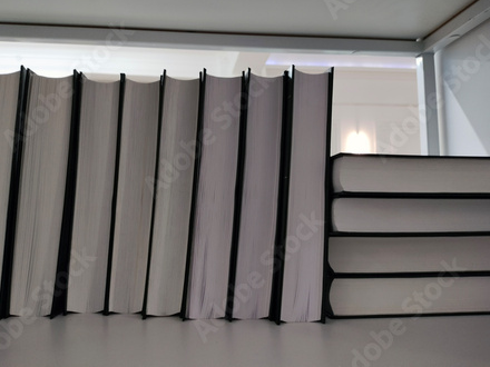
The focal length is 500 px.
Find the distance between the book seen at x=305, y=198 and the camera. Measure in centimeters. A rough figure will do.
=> Estimated at 42 cm.
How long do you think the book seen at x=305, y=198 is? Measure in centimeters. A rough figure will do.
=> Around 20 cm, longest side.
